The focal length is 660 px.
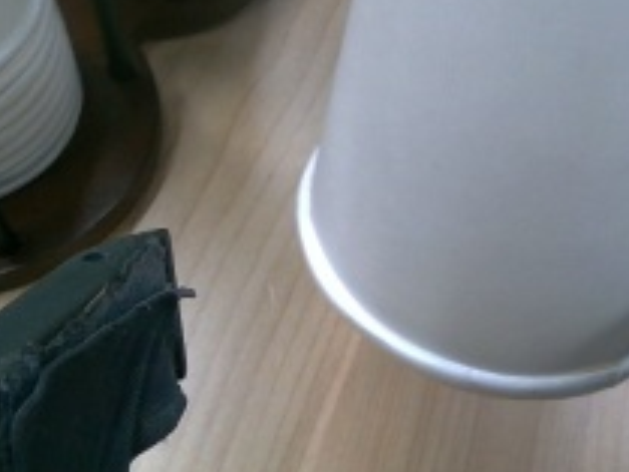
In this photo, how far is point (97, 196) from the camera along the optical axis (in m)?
0.20

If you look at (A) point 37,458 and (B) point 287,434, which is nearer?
(A) point 37,458

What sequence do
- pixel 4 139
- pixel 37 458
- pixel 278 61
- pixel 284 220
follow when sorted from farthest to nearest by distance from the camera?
pixel 278 61 > pixel 284 220 > pixel 4 139 > pixel 37 458

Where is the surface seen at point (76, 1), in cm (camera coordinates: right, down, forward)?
(-7.6, -7.6, 22.9)

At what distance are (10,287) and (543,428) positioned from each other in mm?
158

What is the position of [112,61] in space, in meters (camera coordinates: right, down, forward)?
(-0.059, -0.053, 0.210)

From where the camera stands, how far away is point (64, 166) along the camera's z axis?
202 millimetres

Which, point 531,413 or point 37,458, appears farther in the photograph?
point 531,413

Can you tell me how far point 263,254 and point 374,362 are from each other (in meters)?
0.05

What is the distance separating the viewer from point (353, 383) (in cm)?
19.2

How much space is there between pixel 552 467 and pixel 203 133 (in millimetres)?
153

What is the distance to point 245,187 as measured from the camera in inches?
8.56

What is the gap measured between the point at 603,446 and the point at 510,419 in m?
0.03

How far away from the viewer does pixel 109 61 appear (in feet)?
0.69

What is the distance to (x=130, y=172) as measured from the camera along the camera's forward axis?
0.671ft

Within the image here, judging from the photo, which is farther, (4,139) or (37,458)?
(4,139)

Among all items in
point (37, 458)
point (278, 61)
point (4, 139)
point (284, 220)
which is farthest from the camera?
point (278, 61)

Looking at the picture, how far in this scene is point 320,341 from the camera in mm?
197

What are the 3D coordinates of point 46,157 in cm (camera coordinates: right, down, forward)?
(-7.4, -2.2, 19.8)

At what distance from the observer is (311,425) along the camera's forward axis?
0.19m

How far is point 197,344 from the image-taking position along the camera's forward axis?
19.4cm

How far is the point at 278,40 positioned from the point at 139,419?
0.19 meters

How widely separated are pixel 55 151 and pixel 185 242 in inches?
1.71
